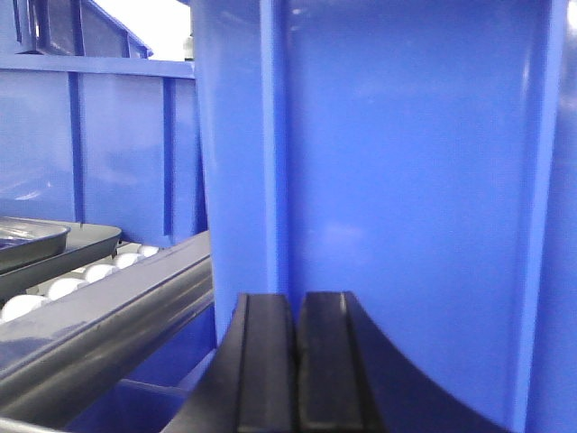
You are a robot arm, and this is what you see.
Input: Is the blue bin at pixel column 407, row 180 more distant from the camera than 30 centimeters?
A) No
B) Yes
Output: A
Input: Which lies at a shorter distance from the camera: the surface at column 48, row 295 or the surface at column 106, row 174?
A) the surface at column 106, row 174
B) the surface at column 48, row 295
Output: B
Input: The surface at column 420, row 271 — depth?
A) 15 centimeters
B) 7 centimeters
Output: A
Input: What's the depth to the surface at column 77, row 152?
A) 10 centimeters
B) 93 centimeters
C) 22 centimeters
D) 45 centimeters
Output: D
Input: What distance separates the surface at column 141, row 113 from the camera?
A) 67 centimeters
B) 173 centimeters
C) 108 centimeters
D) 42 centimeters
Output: D
